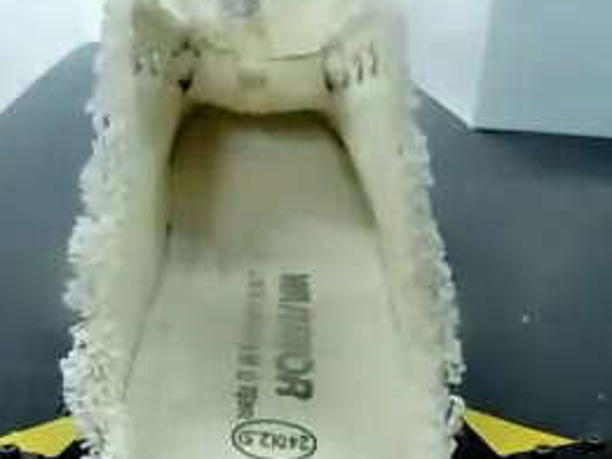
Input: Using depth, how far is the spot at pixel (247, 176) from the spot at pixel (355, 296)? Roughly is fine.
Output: 57 mm
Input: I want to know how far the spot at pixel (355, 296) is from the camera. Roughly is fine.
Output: 139 mm
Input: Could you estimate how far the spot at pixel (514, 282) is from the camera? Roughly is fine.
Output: 189 mm
